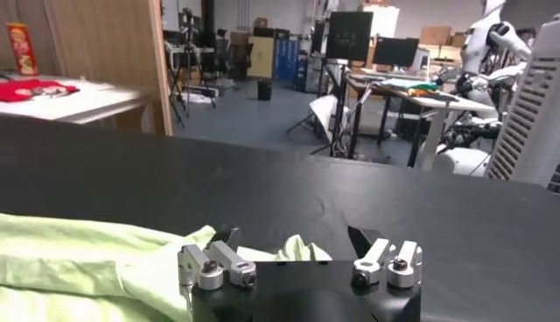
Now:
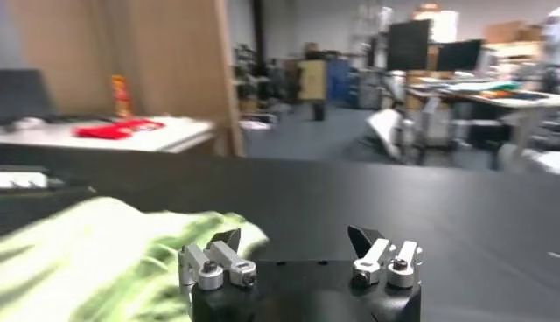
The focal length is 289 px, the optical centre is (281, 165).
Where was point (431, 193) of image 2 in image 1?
[361, 190]
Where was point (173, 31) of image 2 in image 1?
out of view
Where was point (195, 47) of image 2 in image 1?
[126, 4]
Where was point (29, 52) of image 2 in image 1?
out of view
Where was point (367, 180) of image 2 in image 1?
[300, 172]
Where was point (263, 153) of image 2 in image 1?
[204, 130]
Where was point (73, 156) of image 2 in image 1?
out of view
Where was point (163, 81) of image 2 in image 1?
[84, 39]
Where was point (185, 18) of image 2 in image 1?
out of view
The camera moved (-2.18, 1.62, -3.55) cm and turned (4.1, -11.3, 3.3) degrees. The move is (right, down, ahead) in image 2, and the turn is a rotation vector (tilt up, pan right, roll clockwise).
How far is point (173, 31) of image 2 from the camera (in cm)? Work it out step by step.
In image 1: out of view, so can't triangulate
Depth: about 144.4 cm
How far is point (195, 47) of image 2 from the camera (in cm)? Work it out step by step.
In image 1: (126, 4)
Lens distortion: small
Corrected for the turn = (126, 4) rotated by (-4.1, 11.3, -3.3) degrees = (190, 48)
Disparity in x = 190 - 195 = -5 px, too small to triangulate
Depth: about 146.9 cm
